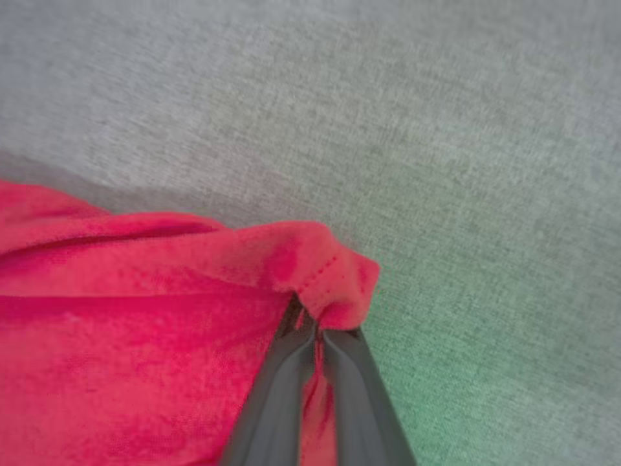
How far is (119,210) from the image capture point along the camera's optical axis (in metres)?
0.115

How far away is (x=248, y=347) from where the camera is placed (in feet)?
0.339

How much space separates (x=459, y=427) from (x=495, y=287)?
49 millimetres

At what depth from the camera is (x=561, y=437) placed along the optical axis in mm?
98

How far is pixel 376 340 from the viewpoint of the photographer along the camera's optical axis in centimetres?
10.4

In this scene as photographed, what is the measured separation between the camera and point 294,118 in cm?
11.1

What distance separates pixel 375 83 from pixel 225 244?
0.238 feet

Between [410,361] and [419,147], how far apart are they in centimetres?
7.1

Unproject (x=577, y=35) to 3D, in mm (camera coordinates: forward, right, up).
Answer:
(107, 90, 67)

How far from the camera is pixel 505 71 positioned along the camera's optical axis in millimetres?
107

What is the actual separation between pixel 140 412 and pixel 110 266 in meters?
0.052

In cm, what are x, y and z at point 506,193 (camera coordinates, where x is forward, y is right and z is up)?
(10.3, 6.4, 1.3)

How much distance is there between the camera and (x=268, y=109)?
0.366ft

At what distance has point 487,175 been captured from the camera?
10.4cm

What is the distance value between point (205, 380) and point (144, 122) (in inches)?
3.64

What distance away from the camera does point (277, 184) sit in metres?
0.110

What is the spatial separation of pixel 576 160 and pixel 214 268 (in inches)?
4.79

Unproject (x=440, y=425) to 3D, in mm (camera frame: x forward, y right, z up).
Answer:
(101, 44, -65)
